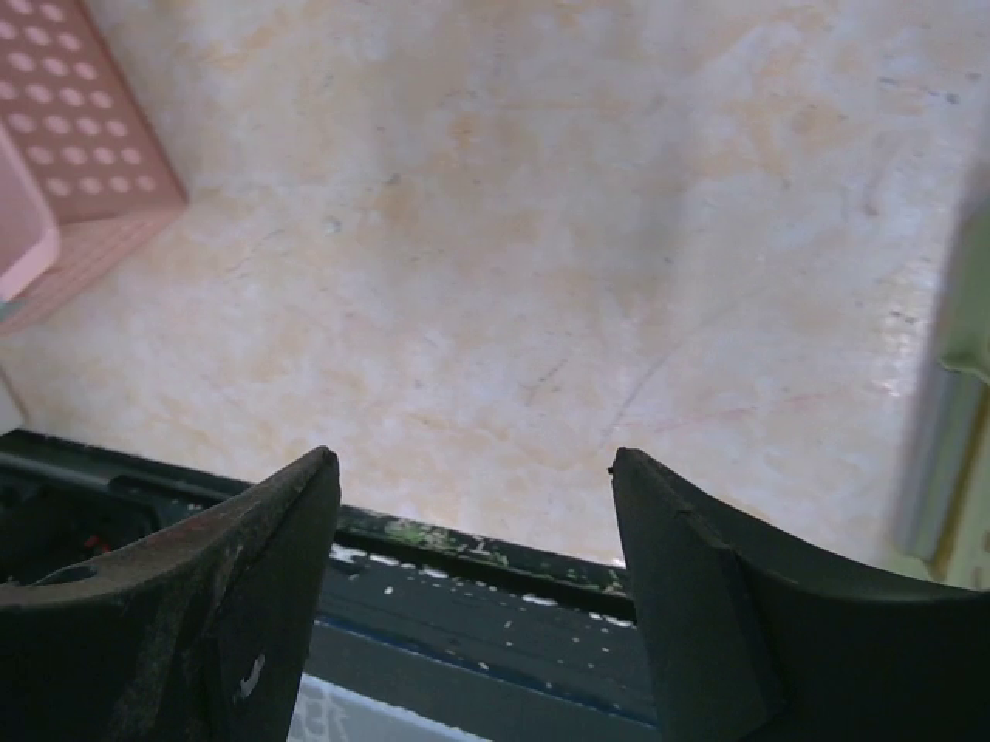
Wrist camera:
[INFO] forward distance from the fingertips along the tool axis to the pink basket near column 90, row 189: 0.17 metres
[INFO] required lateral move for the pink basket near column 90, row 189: left
